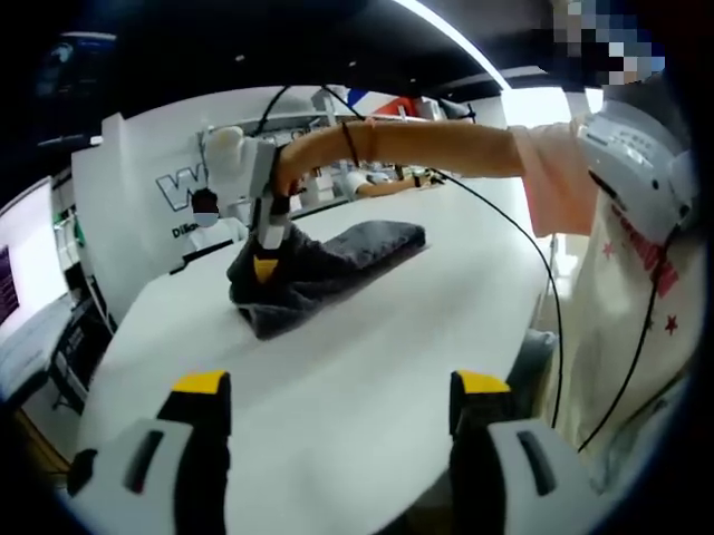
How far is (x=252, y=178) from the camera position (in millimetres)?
231

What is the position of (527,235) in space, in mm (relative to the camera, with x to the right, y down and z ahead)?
(344, -65, 365)

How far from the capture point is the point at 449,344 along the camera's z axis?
19.2 cm

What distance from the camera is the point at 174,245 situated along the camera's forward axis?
6.819 ft

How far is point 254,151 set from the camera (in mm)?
214

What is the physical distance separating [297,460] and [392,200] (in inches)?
45.79

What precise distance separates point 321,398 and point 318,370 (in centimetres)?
3.7

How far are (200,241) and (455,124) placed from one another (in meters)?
1.916

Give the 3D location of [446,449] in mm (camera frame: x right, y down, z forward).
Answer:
(58, 110, 102)

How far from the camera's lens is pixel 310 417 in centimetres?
15.3

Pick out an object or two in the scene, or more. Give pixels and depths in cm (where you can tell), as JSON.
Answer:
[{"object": "white table", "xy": [368, 379], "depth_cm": 18.0}, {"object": "dark grey towel", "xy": [324, 271], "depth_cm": 32.9}, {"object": "black cable", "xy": [543, 265]}]

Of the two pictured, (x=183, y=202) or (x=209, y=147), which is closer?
(x=209, y=147)

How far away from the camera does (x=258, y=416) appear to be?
6.27 inches

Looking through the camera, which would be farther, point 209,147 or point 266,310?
point 266,310

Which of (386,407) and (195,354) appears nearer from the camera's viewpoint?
(386,407)

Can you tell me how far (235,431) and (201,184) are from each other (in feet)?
9.294

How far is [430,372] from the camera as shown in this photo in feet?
0.555

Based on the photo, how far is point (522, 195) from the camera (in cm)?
71.8
